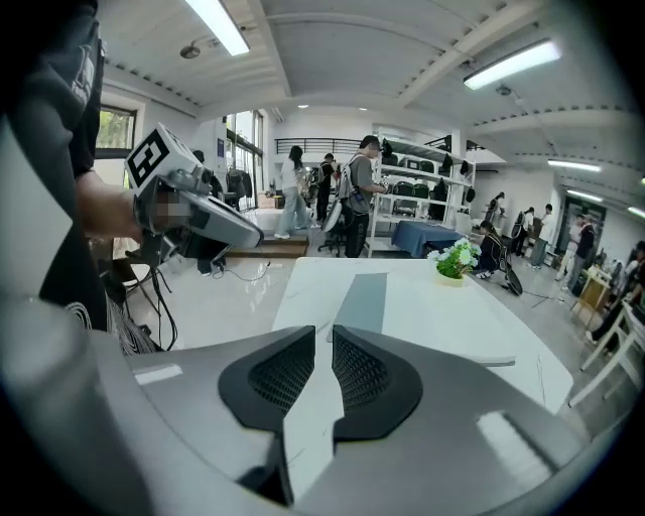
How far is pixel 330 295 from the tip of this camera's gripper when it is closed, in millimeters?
311

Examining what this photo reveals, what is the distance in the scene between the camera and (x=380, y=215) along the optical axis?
8.131ft

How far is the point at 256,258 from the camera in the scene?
2.309 m

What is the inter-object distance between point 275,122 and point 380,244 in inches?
310.27

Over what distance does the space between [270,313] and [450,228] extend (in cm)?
327.5

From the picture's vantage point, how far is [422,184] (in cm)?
214.9

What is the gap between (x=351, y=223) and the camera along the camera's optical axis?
1837 millimetres

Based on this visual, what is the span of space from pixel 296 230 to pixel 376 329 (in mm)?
3074

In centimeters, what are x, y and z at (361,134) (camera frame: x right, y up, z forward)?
(182.9, 566.8, 610.5)

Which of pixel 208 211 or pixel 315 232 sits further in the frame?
pixel 315 232

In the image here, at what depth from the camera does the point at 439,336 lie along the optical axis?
6.76 inches

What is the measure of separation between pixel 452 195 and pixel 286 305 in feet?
12.359

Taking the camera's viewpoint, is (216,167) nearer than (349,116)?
Yes

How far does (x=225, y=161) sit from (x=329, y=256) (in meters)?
3.619

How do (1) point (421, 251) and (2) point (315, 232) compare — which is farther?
(2) point (315, 232)

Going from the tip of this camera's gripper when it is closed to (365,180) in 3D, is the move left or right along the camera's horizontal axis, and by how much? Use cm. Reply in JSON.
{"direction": "right", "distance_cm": 48.1}

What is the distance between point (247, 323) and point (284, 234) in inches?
75.92

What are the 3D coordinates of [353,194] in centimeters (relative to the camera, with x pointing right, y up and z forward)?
(35.0, 68.4, 168.5)

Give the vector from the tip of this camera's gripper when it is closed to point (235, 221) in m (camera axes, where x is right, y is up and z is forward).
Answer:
(-0.089, 0.088, 0.045)

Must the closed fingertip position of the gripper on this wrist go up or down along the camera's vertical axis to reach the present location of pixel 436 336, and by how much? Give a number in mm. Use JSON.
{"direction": "down", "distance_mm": 67}

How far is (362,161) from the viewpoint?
1530 mm

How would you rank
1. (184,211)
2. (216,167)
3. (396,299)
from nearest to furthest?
(184,211) → (396,299) → (216,167)

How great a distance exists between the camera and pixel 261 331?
1.133m

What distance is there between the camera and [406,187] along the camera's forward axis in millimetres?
2155

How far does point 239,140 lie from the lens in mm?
4053

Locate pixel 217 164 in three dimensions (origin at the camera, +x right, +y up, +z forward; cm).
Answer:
(-248.6, 207.0, 285.7)

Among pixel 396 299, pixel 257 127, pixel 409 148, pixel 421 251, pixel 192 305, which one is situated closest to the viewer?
pixel 396 299
